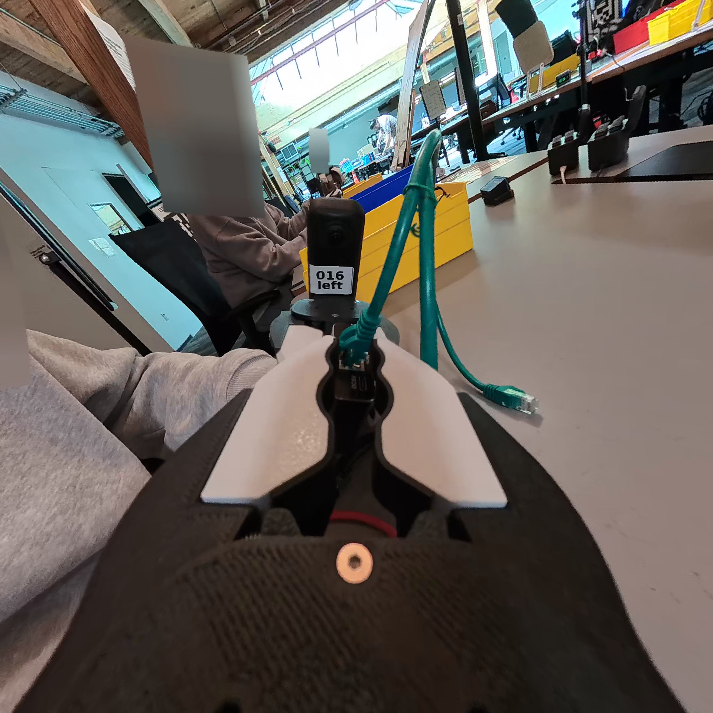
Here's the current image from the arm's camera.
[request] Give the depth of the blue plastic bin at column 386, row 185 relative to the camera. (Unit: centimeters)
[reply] about 84.4 cm
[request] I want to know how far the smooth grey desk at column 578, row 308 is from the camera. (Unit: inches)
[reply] about 11.1 in
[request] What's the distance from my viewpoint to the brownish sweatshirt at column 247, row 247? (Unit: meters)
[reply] about 0.997 m
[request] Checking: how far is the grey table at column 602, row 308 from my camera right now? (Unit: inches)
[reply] about 10.6 in
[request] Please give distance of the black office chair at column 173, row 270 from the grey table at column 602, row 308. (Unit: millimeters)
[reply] about 1313 mm
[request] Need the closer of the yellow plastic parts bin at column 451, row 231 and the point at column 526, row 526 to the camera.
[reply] the point at column 526, row 526
